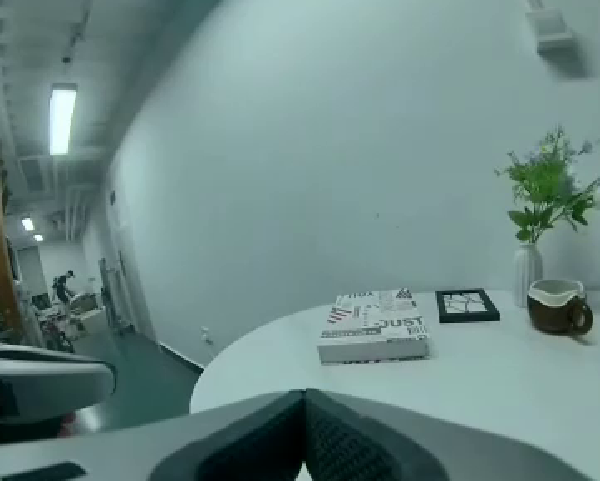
Using depth, how far is point column 200, row 57 from point column 112, row 243, in centimetres? Just the number. Answer: 282.4
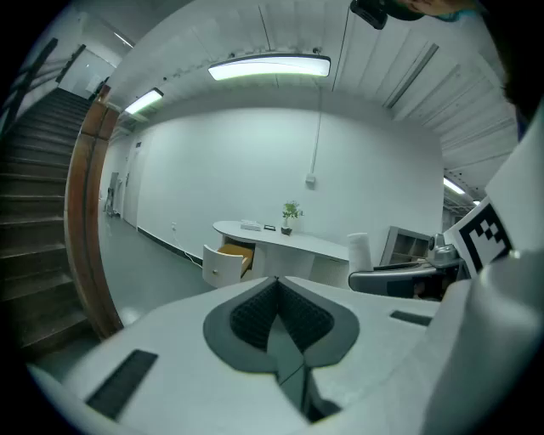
Using depth, how far is point column 269, row 303 from point column 337, row 257, in centimetres? Just the number. Answer: 77.0
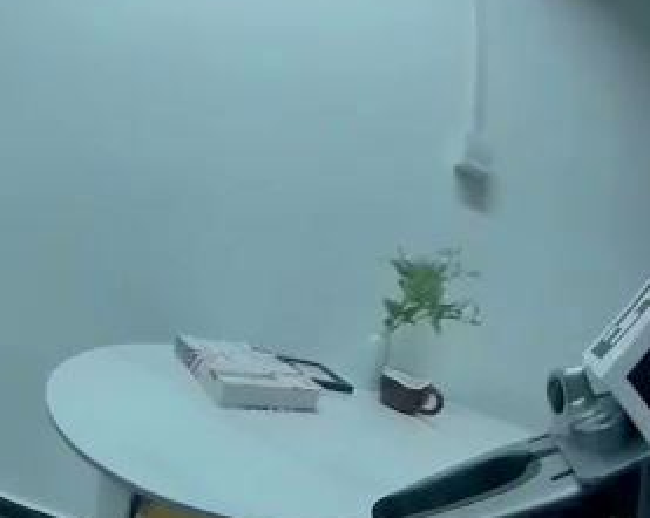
Using depth, how far is point column 430, row 242 from point column 362, row 371, in centimetres? Just the number. Answer: 35.8
